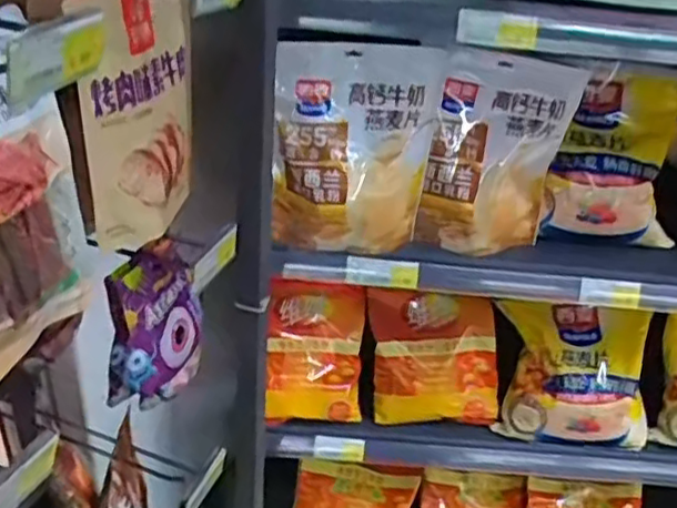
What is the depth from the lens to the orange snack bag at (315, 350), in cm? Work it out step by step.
Edge pixels: (315, 282), (315, 420)
Actual size across the view ~ 23.4 cm
Apparent size = 420 - 282 = 138 px
Focal length ~ 730 px
Distance = focal length * actual size / apparent size = 730 * 23.4 / 138 = 123.8 cm
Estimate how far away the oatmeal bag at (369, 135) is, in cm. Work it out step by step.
Edge pixels: (362, 43), (362, 253)
Actual size across the view ~ 27.2 cm
Apparent size = 253 - 43 = 210 px
Distance = focal length * actual size / apparent size = 730 * 27.2 / 210 = 94.6 cm
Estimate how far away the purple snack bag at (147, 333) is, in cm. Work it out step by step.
Edge pixels: (153, 242), (157, 403)
Actual size across the view ~ 17.8 cm
Apparent size = sqrt((157 - 153)**2 + (403 - 242)**2) = 161 px
Distance = focal length * actual size / apparent size = 730 * 17.8 / 161 = 80.7 cm
